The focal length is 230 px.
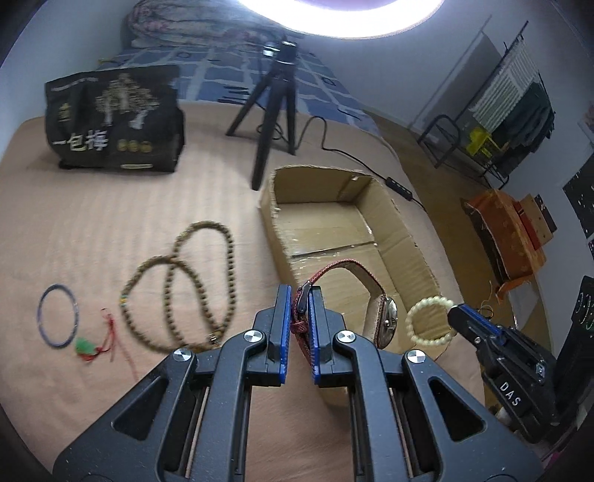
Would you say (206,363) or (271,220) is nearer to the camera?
(206,363)

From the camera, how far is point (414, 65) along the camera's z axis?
1220 millimetres

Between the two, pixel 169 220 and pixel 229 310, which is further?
pixel 169 220

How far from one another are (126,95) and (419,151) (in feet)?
6.167

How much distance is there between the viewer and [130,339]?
6.16 inches

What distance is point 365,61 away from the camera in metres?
1.219

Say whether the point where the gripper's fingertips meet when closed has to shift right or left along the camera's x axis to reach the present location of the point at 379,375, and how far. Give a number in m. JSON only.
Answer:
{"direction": "right", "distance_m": 0.025}

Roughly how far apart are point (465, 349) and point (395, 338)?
193 millimetres

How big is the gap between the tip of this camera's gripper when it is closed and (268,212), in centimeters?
12.5

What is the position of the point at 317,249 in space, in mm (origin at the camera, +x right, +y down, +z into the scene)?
(24, 18, 281)

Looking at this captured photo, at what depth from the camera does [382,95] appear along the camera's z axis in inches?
58.62

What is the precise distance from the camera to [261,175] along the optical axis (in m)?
0.311

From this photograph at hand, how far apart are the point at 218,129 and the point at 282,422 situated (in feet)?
1.418

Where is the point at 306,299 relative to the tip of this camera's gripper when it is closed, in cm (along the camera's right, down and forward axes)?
(0.5, -0.2, -1.9)

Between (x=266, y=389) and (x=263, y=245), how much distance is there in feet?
0.525

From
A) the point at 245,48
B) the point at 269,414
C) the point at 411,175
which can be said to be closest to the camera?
the point at 269,414

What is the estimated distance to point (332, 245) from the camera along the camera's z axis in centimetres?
29.3

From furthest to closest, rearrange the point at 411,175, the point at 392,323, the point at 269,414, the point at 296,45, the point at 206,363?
1. the point at 411,175
2. the point at 296,45
3. the point at 269,414
4. the point at 392,323
5. the point at 206,363

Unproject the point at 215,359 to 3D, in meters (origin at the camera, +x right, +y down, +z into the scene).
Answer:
(-0.029, 0.045, 0.069)

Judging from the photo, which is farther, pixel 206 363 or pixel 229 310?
pixel 229 310

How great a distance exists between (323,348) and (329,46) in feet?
5.384

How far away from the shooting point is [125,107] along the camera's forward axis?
184 mm

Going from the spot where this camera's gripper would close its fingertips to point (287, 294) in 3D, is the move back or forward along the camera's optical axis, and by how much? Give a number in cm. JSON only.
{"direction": "back", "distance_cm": 2.0}

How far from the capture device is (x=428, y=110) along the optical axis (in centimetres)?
161.4

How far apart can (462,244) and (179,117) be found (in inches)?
55.40

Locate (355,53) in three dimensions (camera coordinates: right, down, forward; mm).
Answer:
(391, -1228, 1158)

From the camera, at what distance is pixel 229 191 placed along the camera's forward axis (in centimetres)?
29.4
